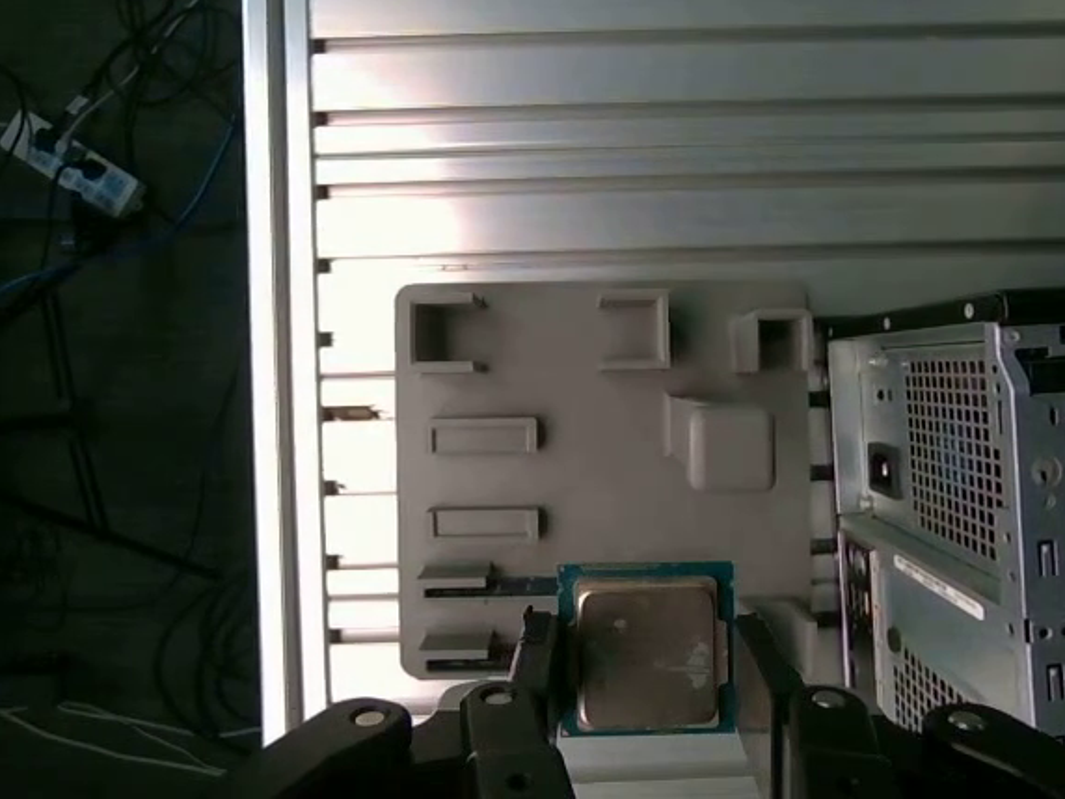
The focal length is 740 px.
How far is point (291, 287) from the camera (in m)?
0.395
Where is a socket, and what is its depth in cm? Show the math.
Position in the image: (103, 185)
Endpoints: (60, 187), (85, 148)
Apparent size = √((85 - 60)² + (187 - 148)²) = 46 px
Physical size ≈ 7.5 cm
Distance = focal length × physical size / apparent size = 740 × 7.5 / 46 = 120.7 cm
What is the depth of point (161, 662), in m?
1.214
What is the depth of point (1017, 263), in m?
0.398
